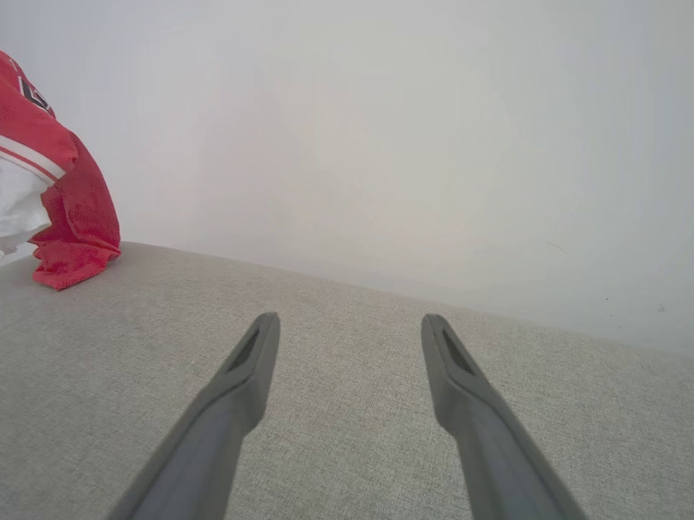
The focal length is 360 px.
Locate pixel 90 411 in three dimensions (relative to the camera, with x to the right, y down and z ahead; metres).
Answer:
(-0.167, 0.098, 0.229)

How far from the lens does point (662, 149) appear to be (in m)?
0.394

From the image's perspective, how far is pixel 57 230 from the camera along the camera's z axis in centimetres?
39.2

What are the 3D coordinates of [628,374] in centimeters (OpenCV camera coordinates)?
(22.0, 9.0, 27.9)

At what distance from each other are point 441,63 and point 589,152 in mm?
204

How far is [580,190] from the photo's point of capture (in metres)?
0.441

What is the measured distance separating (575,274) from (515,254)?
0.265 feet

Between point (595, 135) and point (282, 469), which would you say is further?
point (595, 135)

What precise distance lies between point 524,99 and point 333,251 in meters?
0.339

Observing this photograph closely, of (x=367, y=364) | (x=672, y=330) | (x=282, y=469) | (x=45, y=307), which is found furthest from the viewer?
(x=672, y=330)

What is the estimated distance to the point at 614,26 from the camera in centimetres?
35.8

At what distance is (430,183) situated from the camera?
19.61 inches

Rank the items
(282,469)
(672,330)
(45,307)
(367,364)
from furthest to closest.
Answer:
(672,330)
(45,307)
(367,364)
(282,469)

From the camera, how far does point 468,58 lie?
1.364 ft

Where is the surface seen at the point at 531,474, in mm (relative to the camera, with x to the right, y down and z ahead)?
(31, 36, 60)

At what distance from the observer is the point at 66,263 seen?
0.384m

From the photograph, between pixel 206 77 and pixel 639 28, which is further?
pixel 206 77

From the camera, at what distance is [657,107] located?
37.8 centimetres

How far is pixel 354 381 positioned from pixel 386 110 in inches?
14.16

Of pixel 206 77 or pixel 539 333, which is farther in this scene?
pixel 206 77

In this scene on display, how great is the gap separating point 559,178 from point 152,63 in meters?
0.612

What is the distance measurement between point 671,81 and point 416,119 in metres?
0.269

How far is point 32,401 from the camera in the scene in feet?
0.774
